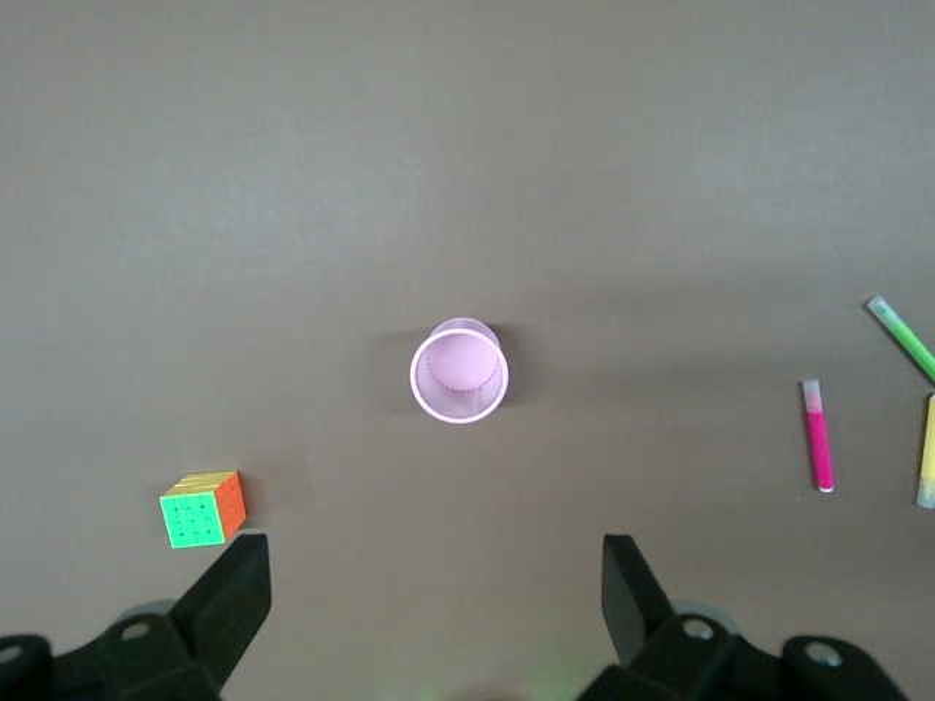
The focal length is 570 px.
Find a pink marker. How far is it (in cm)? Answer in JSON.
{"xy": [813, 393], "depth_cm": 61.6}
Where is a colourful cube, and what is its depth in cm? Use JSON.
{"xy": [202, 510], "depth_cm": 59.5}
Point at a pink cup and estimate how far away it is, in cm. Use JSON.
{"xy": [459, 376], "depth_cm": 61.3}
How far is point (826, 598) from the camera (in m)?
0.670
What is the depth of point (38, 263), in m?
0.603
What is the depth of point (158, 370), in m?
0.626
